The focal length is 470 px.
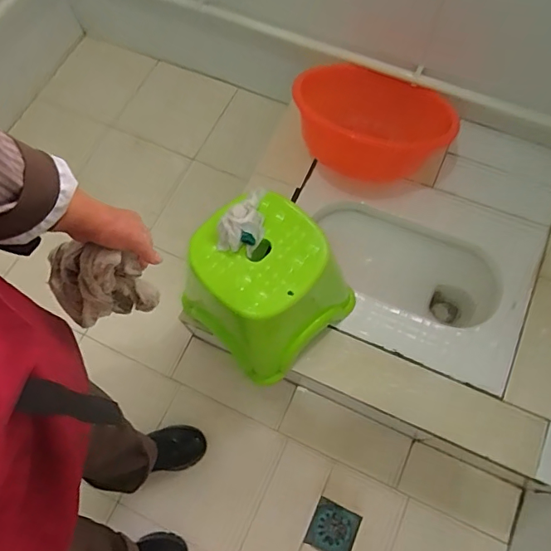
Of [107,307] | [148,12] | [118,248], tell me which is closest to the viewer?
[118,248]

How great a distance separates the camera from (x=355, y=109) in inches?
47.04

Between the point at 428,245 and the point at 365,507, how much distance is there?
64.8 cm

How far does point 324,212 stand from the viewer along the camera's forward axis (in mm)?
1264

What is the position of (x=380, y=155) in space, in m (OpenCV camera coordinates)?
(0.220, -0.252, 0.996)

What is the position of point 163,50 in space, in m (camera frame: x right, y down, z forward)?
(-0.364, -0.730, 1.537)

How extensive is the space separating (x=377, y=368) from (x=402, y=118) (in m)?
0.601

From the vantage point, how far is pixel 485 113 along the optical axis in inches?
45.62

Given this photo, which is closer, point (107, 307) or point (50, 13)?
point (107, 307)

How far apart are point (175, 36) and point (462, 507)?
4.968 ft

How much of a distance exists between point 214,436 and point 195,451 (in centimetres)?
9.6

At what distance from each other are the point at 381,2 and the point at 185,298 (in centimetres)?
78.5

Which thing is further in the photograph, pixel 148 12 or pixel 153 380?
pixel 148 12

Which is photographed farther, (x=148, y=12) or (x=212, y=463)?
(x=148, y=12)

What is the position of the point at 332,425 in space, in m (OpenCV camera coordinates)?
(0.141, 0.371, 1.175)

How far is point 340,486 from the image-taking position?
1.126 meters

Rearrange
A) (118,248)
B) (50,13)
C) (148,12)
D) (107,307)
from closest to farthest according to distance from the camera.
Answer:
(118,248), (107,307), (148,12), (50,13)

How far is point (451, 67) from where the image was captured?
124.0 centimetres

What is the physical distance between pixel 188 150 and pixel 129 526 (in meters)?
1.040

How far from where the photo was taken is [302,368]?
3.405ft

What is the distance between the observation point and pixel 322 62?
49.85 inches

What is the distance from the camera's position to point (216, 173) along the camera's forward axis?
56.47 inches

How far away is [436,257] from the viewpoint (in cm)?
120.6
